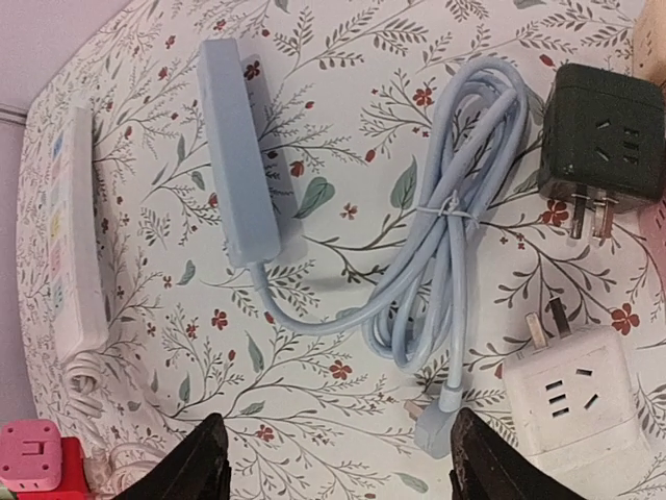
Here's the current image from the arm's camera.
Prompt: Making a collage where they overlap and the real depth order is kept, which of the blue power strip at pixel (237, 156) or the black cube adaptor at pixel (604, 125) goes in front?
Response: The black cube adaptor

Prompt: In a selfie-style mirrored version of this photo, is the white cube adaptor at pixel (572, 401) on the left side?
Response: Yes

Prompt: Suppose the camera faces due south. Is the blue power strip at pixel (237, 156) on the west or east side of the white cube adaptor at pixel (572, 401)?
Response: East

Prompt: In pixel coordinates with the origin at the top-left and y increasing downward, which has the larger y value: the blue power strip at pixel (237, 156) or the white cube adaptor at pixel (572, 401)?
Response: The white cube adaptor

Prompt: If a robot wrongly reported which side of the black cube adaptor at pixel (604, 125) the blue power strip at pixel (237, 156) is on, what did it report, right or left?
Response: Right

Prompt: A scan reads the image's pixels row by row starting from the bottom. Which does it reach first, the white cube adaptor at pixel (572, 401) or the black cube adaptor at pixel (604, 125)?
Response: The white cube adaptor

